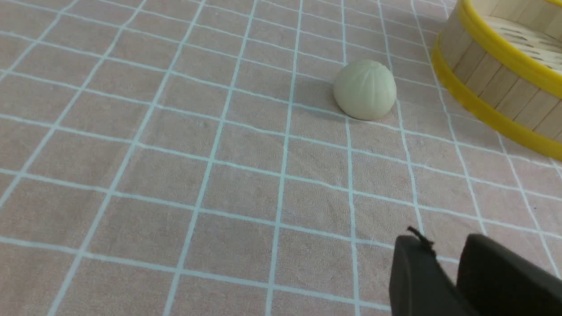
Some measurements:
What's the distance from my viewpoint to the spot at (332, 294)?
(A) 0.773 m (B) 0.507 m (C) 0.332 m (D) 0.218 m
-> (D) 0.218 m
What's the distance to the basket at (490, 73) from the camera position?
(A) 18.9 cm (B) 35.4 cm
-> (B) 35.4 cm
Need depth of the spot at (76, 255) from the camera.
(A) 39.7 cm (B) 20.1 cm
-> (B) 20.1 cm
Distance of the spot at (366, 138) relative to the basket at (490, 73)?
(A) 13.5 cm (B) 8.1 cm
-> (A) 13.5 cm
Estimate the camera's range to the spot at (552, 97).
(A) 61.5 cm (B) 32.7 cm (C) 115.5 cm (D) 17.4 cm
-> (B) 32.7 cm
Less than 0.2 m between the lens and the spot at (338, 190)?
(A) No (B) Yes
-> (A) No
